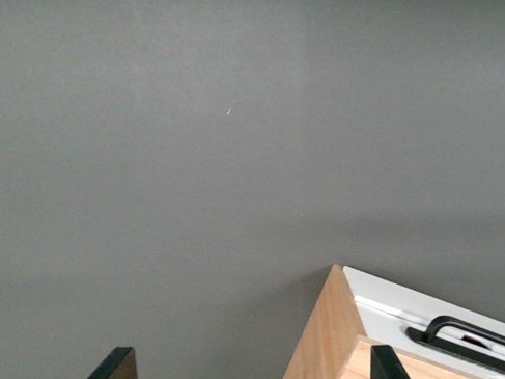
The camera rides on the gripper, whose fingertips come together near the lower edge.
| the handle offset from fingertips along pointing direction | 250 mm. |
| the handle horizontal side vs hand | Right. |
